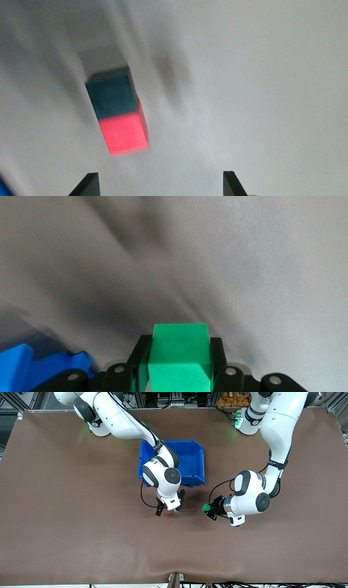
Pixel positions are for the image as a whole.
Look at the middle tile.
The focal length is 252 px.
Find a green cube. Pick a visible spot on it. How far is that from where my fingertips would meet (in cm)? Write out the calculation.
Where the fingertips would meet: pixel (180, 361), depth ≈ 16.4 cm
Green cube: pixel (179, 363), depth ≈ 13.0 cm
Forward = object depth - fingertip depth = 13.0 - 16.4 = -3.4 cm
Right of the fingertips ≈ 0.2 cm
Down from the fingertips ≈ -1.2 cm
Distance = √(forward² + right² + down²) = √((-3.4)² + 0.2² + (-1.2)²) = 3.6 cm
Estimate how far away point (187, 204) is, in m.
0.204
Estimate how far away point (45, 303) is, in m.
0.255
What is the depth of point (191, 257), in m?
0.235
